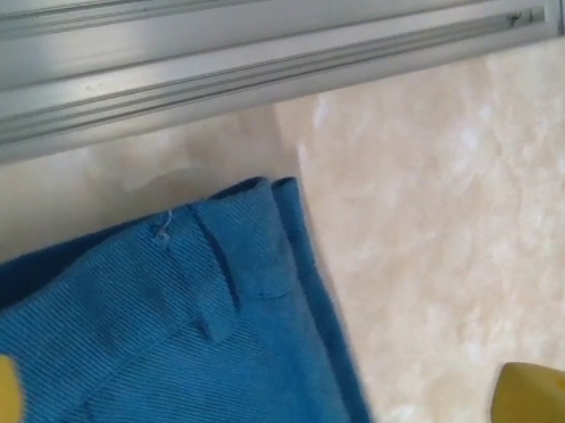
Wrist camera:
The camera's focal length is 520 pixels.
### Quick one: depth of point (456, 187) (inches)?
11.0

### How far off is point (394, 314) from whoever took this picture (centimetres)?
26.7

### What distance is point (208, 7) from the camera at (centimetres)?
21.0

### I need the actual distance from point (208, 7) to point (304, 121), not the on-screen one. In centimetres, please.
6.2

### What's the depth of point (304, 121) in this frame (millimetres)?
224

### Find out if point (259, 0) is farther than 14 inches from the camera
no

